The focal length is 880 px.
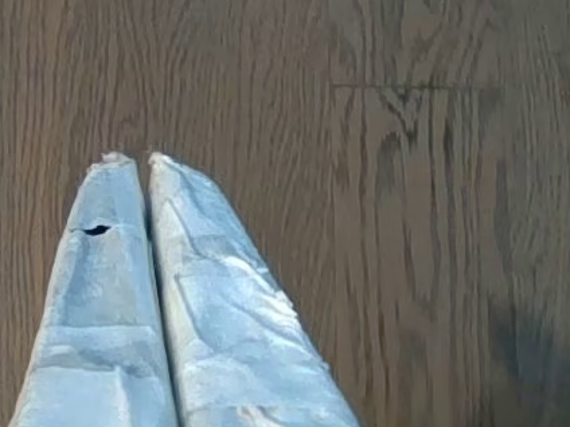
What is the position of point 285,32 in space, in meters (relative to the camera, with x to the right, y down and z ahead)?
(-0.003, -0.140, 0.704)

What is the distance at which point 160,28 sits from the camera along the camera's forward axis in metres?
0.682

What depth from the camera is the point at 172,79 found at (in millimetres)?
676

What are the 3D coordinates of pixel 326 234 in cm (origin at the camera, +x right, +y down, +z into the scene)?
(2.6, 1.6, 68.0)

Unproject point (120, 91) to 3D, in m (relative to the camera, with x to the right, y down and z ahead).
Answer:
(-0.127, -0.093, 0.665)

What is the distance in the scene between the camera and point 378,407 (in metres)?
0.663

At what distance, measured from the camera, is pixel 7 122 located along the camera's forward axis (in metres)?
0.640

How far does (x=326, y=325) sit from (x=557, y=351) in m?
0.169

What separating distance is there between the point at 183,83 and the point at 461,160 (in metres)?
0.218

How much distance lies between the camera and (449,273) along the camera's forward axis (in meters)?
0.696

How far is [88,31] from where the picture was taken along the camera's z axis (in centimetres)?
66.9

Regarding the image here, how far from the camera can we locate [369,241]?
2.253 ft

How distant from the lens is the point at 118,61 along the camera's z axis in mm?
669

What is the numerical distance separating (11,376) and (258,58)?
30.8cm

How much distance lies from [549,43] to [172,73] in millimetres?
293

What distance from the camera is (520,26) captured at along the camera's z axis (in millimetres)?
747
